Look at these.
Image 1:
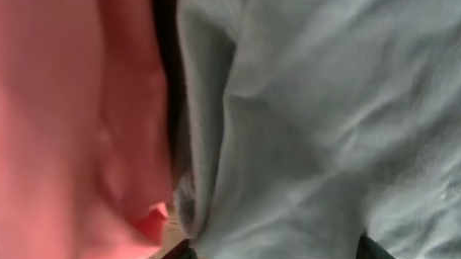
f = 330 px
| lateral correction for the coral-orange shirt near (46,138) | left 0.048 metres |
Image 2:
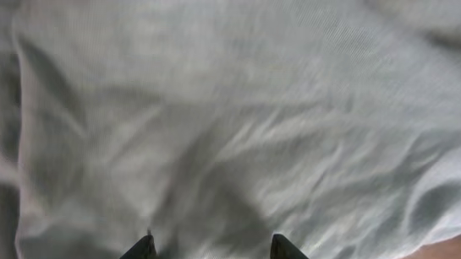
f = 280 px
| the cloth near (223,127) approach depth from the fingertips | 0.022 metres |
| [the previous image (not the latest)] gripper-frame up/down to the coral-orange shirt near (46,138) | up 0.042 metres |
